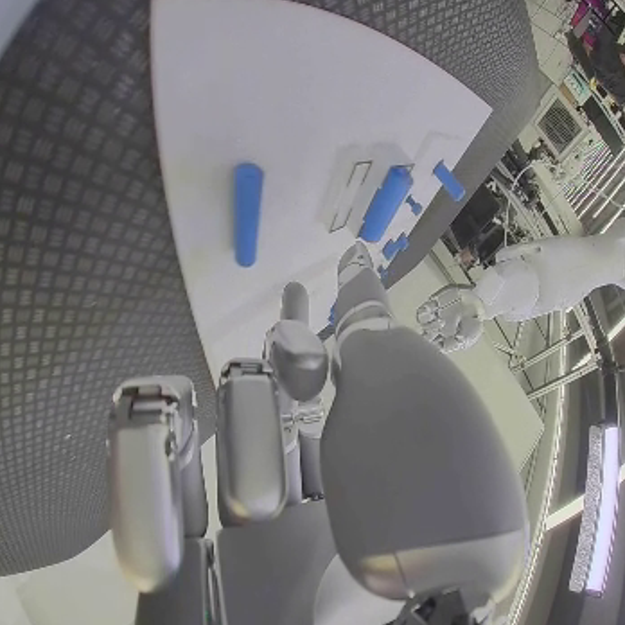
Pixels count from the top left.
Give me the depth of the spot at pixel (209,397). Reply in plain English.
The spot at pixel (209,397) has a depth from the camera of 0.296 m.
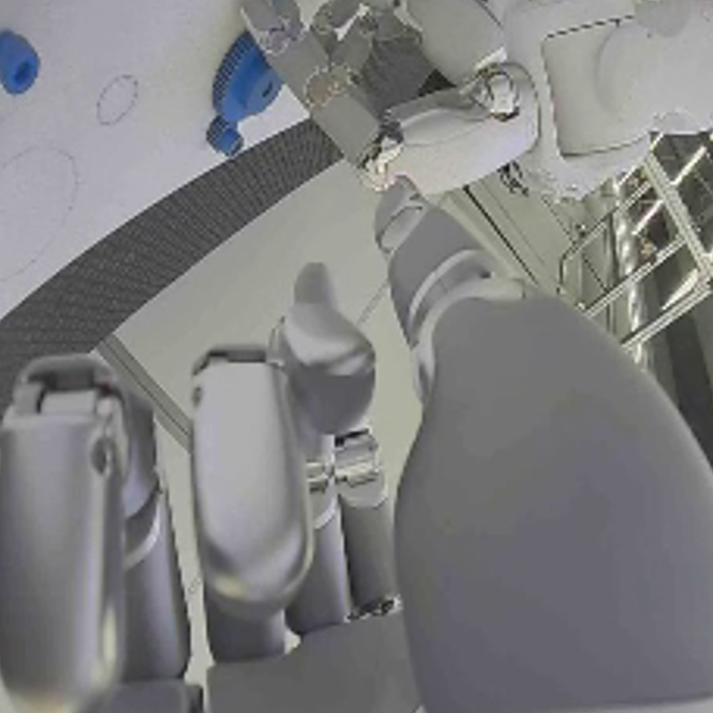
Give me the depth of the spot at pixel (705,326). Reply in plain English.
The spot at pixel (705,326) has a depth from the camera of 1.917 m.
